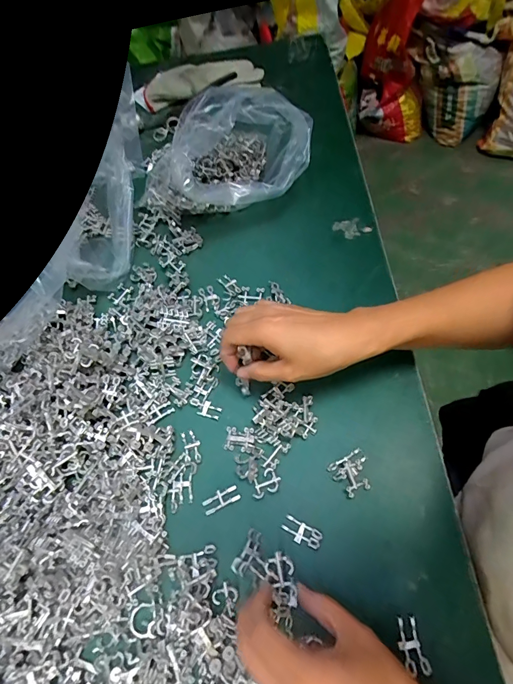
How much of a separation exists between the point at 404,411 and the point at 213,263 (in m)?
0.27

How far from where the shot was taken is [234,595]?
302mm

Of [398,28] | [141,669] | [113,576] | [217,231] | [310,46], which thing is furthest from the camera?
[398,28]

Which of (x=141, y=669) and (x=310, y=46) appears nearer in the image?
(x=141, y=669)

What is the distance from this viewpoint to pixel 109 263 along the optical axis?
0.47 meters

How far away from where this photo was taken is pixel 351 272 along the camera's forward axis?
17.70 inches

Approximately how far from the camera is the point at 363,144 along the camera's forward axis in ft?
5.58

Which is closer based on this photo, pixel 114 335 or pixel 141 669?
pixel 141 669

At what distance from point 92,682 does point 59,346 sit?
28.2 cm

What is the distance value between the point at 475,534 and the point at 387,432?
0.339 ft

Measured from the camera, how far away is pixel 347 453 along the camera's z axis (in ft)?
1.13

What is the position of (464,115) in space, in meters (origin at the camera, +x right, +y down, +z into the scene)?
(0.841, -0.916, 1.552)

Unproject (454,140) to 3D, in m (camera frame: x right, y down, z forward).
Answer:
(0.841, -0.856, 1.631)

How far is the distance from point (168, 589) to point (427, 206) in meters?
1.58

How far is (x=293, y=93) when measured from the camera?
2.048 ft

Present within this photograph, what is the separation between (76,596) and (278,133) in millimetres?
507

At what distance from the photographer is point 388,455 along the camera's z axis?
1.126 feet

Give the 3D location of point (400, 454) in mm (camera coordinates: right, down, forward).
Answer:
(129, 101, 344)

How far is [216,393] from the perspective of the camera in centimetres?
38.6

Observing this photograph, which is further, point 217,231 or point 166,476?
point 217,231

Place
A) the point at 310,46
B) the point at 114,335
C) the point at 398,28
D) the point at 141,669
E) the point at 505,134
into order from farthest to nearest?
the point at 505,134 > the point at 398,28 > the point at 310,46 > the point at 114,335 > the point at 141,669

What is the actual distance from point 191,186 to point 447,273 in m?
1.26

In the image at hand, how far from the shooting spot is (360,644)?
0.764ft
